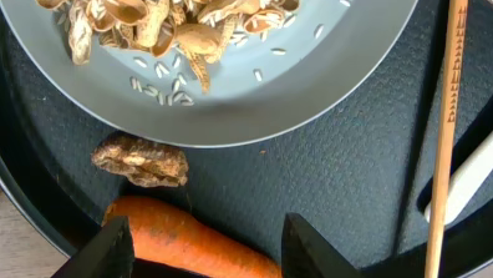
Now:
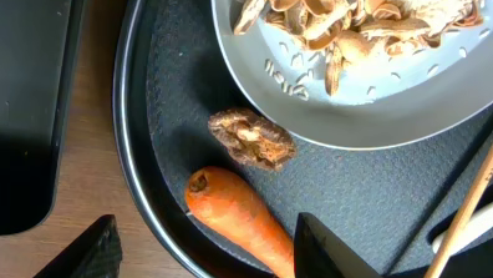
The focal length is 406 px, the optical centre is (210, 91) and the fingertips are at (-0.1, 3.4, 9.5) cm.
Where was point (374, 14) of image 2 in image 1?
[199, 0]
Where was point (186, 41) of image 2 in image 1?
[44, 85]
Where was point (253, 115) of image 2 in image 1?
[128, 141]
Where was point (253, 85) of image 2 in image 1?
[125, 107]
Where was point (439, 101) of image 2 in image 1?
[344, 58]
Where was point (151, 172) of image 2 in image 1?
[74, 216]
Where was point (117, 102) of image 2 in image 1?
out of view
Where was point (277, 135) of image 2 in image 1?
[160, 153]
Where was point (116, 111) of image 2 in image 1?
out of view
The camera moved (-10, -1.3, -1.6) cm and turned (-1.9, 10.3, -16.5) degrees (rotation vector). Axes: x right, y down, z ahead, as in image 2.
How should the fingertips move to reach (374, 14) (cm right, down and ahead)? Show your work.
Match in image 1: (199, 0)
Lens distortion: small
Without the rotation = (199, 0) rotated by (1.9, -10.3, 16.5) degrees = (155, -26)
Shift in x = 155 - 374 = -219 px
Pixels from centre = 155 - 210 = -55 px
Depth = (focal length * move right - pixels from centre * move ahead) / shift = (406 * (-10) - (-55) * (-1.6)) / (-219) = (-4060 - 88) / (-219) = -4148 / (-219) = 18.9 cm
Right of the camera = (x - centre x) * depth / focal length = (374 - 210) * 18.9 / 406 = 7.6 cm
Down from the camera = (y - centre y) * depth / focal length = (14 - 91) * 18.9 / 406 = -3.6 cm
Offset = (right, down, depth) - fingertips = (7.6, -3.6, 18.9) - (-0.1, 3.4, 9.5) = (7.7, -7.0, 9.4) cm
Between the fingers? no
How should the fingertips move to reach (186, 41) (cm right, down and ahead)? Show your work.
Match in image 1: (44, 85)
Lens distortion: small
Without the rotation = (44, 85) rotated by (1.9, -10.3, 16.5) degrees = (-37, 8)
Shift in x = -37 - 186 = -223 px
Pixels from centre = -37 - 210 = -247 px
Depth = (focal length * move right - pixels from centre * move ahead) / shift = (406 * (-10) - (-247) * (-1.6)) / (-223) = (-4060 - 395.2) / (-223) = -4455.2 / (-223) = 20.0 cm
Right of the camera = (x - centre x) * depth / focal length = (186 - 210) * 20.0 / 406 = -1.2 cm
Down from the camera = (y - centre y) * depth / focal length = (41 - 91) * 20.0 / 406 = -2.5 cm
Offset = (right, down, depth) - fingertips = (-1.2, -2.5, 20.0) - (-0.1, 3.4, 9.5) = (-1.1, -5.9, 10.5) cm
Between the fingers? no
